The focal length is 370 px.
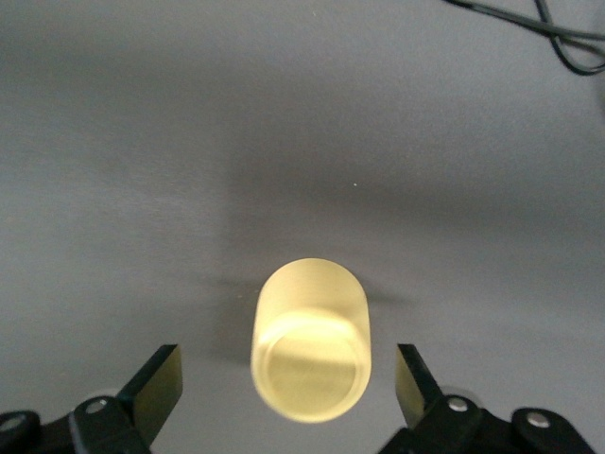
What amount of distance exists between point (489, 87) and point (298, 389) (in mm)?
215

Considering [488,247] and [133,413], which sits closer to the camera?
[133,413]

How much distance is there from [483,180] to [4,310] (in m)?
0.337

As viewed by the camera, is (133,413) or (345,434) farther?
(345,434)

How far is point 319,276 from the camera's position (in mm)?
204

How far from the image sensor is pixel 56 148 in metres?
0.241

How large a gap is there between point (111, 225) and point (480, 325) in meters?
0.259

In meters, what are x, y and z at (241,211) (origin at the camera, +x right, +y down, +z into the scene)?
(-0.042, -0.011, 0.242)

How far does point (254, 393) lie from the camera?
25.3cm

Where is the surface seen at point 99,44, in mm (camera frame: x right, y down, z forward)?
(-133, -119, 234)

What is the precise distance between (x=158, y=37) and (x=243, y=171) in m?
0.102

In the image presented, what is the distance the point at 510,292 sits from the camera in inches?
9.62

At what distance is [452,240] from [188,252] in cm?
17.6

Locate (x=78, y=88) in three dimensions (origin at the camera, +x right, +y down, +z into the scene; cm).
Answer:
(-14.8, -9.2, 23.7)

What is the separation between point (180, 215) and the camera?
9.57 inches

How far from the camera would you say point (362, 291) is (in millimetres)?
229

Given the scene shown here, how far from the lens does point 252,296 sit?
0.811ft

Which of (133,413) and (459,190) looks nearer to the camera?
(133,413)

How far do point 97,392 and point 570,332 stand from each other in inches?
12.95

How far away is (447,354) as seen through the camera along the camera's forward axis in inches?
9.79

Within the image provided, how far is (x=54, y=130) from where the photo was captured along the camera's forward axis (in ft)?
0.786
